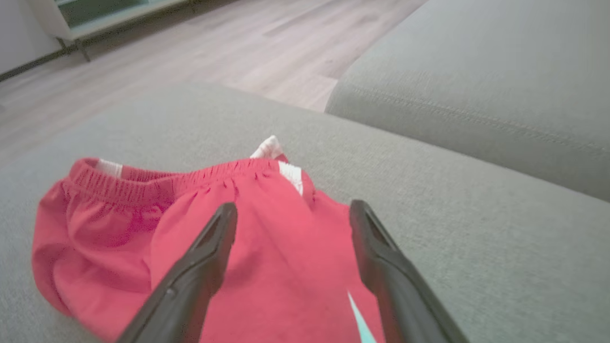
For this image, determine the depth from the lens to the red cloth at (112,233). 0.165 metres or so.
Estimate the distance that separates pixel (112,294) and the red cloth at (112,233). It comes to 0.037 metres.
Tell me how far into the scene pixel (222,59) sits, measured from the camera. The depth is 1.488 metres.
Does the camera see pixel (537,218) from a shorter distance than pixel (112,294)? No
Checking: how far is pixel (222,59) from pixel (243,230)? About 1.540 metres.
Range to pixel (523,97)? About 0.385 metres from the camera.
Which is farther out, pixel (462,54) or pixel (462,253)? Pixel (462,54) is farther.
